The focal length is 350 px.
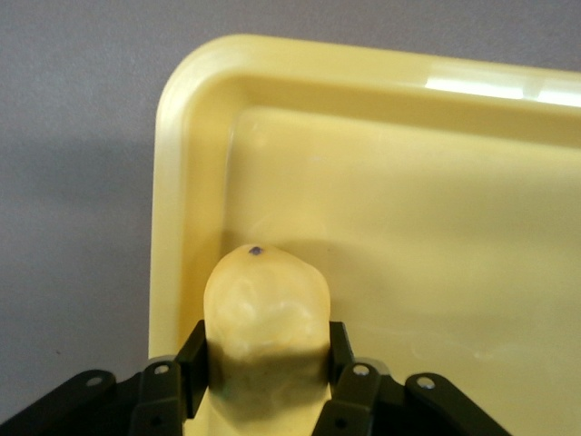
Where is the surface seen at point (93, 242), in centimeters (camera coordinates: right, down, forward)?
(-11.7, 1.2, 20.5)

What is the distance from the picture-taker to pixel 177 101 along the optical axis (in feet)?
0.495

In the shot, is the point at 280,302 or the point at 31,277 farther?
the point at 31,277

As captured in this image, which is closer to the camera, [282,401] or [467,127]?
[282,401]

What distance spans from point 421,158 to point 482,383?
0.424ft

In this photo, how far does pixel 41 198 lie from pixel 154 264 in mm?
97

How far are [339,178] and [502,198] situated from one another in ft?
0.268

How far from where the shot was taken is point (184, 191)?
0.523 ft

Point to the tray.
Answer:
(408, 209)

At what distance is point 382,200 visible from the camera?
182 mm

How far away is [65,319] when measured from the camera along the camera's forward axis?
0.217m

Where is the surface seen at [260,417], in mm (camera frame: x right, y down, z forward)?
(-13, 75, 135)

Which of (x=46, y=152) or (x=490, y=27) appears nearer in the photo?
(x=490, y=27)

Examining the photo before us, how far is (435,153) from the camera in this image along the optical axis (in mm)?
175

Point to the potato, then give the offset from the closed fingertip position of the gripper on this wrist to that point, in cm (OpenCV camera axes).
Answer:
(264, 318), offset (0.0, -2.8, -3.8)

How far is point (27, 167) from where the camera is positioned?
20.2cm

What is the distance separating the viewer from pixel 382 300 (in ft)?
0.629

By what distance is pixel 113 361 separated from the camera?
21.8 cm

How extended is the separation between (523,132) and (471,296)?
0.086 m
